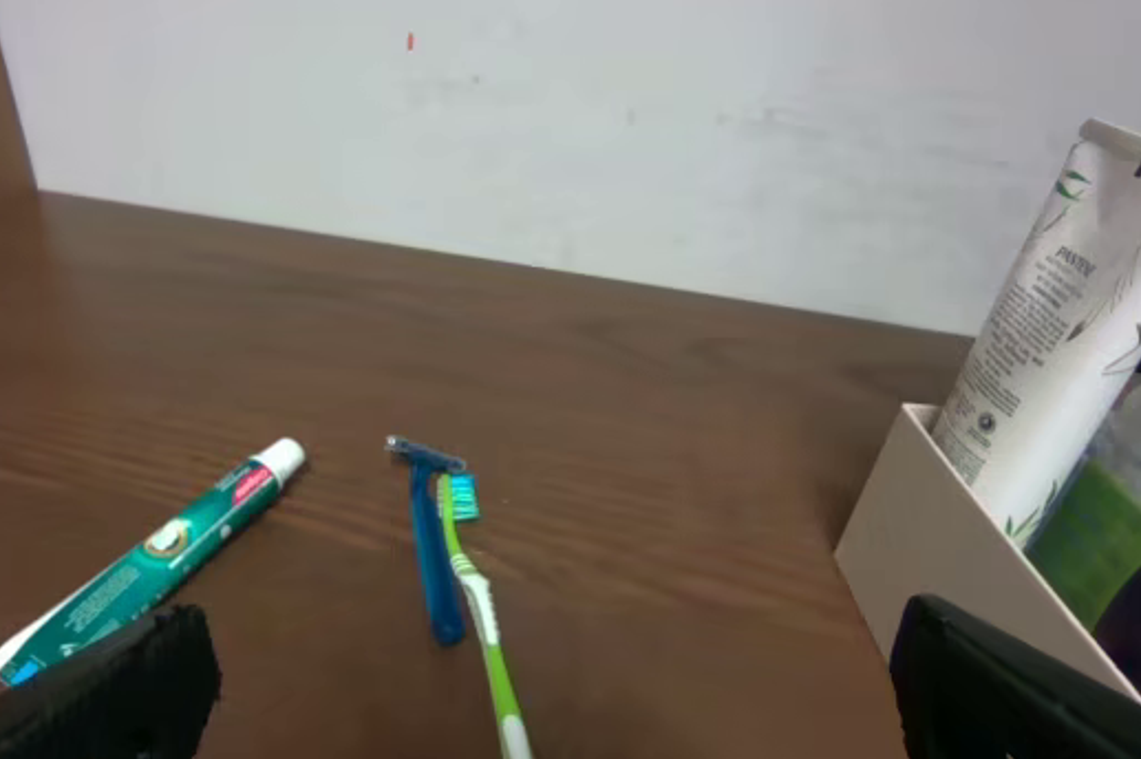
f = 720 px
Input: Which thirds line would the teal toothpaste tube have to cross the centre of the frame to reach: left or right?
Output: right
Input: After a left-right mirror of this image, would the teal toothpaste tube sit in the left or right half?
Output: right
